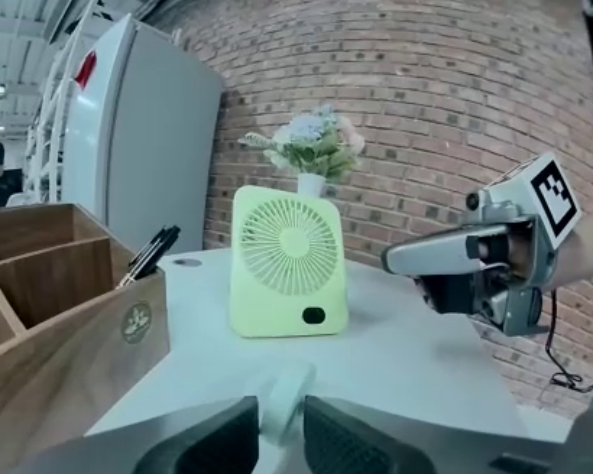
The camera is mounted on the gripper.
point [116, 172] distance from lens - 24.6 in
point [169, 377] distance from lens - 4.7 in
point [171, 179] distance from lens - 33.3 in
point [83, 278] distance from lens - 4.4 in
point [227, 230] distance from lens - 42.6 in
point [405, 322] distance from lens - 11.8 in
